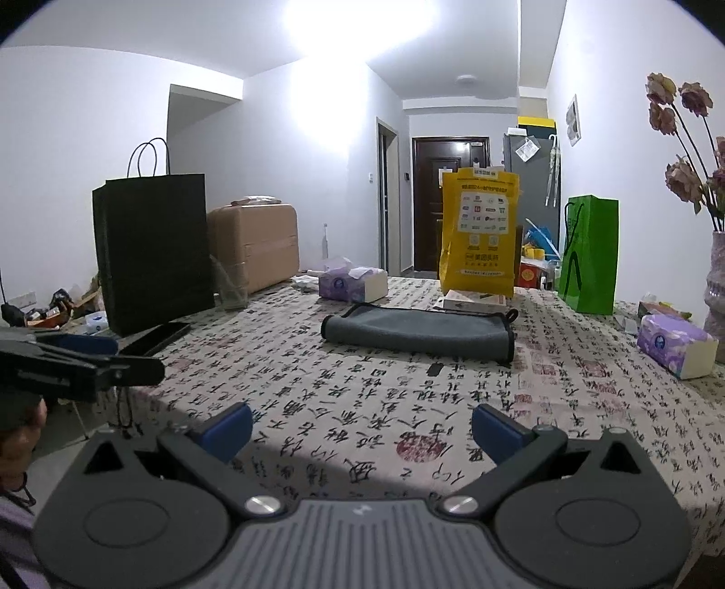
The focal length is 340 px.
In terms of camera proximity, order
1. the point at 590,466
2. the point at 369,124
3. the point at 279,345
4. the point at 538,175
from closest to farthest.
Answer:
the point at 590,466, the point at 279,345, the point at 538,175, the point at 369,124

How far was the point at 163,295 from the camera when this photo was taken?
624mm

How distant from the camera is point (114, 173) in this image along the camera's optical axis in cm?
192.8

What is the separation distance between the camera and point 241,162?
3.232m

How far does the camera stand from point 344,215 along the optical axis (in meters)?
3.048

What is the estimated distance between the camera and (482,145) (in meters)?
4.154

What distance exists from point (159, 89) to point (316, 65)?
1572 mm

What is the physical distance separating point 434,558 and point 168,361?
525 millimetres

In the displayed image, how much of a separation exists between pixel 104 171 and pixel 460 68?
371.0cm

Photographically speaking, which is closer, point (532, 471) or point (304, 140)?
point (532, 471)

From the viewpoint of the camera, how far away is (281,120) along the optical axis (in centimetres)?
294.1

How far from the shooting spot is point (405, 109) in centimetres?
418.7

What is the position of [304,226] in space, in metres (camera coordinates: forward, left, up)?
(3.212, 0.595, 0.996)

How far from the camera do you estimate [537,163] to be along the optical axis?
2.616 m

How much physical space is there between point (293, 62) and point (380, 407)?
377.8 cm

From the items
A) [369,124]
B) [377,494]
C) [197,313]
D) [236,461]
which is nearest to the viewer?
[377,494]

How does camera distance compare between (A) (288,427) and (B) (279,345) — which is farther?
(B) (279,345)

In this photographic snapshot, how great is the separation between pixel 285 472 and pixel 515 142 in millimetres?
3390

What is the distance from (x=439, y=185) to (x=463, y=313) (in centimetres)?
452.1

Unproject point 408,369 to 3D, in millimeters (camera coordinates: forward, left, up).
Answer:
(430, -56, -55)

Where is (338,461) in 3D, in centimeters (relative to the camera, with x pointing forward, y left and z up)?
(26.8, 2.2, -11.3)

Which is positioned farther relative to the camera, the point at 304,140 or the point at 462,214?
the point at 304,140

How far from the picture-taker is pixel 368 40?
7.753ft
